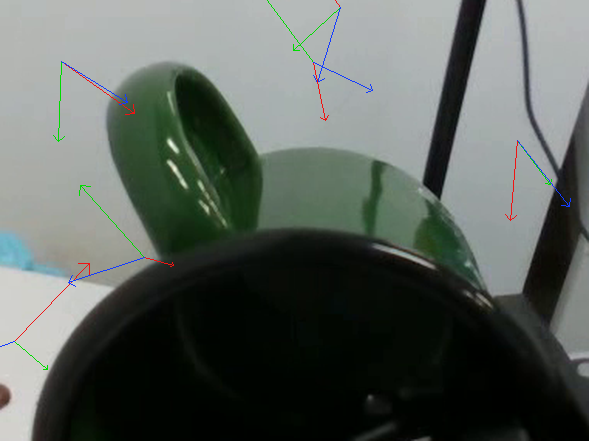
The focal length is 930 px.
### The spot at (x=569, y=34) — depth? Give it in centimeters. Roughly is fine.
88 centimeters

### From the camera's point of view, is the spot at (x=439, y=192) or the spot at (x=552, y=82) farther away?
the spot at (x=552, y=82)

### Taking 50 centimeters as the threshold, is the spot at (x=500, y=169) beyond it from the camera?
yes

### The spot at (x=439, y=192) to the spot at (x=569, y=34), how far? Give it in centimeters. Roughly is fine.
24 centimeters

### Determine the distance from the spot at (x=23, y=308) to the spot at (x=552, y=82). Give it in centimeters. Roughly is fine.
55 centimeters

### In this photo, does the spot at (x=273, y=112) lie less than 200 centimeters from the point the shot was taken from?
yes

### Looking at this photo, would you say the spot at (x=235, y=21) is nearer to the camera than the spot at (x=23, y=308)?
no

